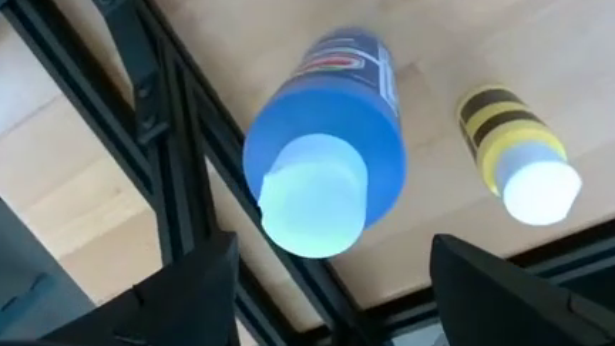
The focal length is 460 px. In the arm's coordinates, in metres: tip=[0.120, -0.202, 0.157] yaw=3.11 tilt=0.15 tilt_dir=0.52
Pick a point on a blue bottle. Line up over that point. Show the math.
Blue bottle: pixel (325, 153)
Going straight down, the gripper lands at: (334, 232)
Offset right in the image ≈ -0.004 m
Offset up in the image ≈ 0.017 m
Image right, in the arm's axes = (cos(yaw), sin(yaw)) = (cos(3.11), sin(3.11)) = (-1.000, 0.032)
Image up, in the arm's axes = (-sin(yaw), cos(yaw)) = (-0.032, -1.000)
Move = offset right × image right + offset up × image up = -0.004 × (-1.000, 0.032) + 0.017 × (-0.032, -1.000) = (0.003, -0.017) m
Target = tip + move = (0.120, -0.202) + (0.003, -0.017) = (0.123, -0.219) m
Length of the move = √(0.003² + (-0.017)²) = 0.017 m
Already lined up (within 0.02 m)? 0.017 < 0.02, so yes
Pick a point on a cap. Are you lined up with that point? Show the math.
Cap: pixel (316, 180)
Going straight down, the gripper lands at: (334, 232)
Offset right in the image ≈ -0.005 m
Offset up in the image ≈ 0.012 m
Image right, in the arm's axes = (cos(yaw), sin(yaw)) = (cos(3.11), sin(3.11)) = (-1.000, 0.032)
Image up, in the arm's axes = (-sin(yaw), cos(yaw)) = (-0.032, -1.000)
Move = offset right × image right + offset up × image up = -0.005 × (-1.000, 0.032) + 0.012 × (-0.032, -1.000) = (0.005, -0.012) m
Target = tip + move = (0.120, -0.202) + (0.005, -0.012) = (0.125, -0.214) m
Length of the move = √(0.005² + (-0.012)²) = 0.013 m
Lined up (within 0.02 m)? 0.013 < 0.02, so yes
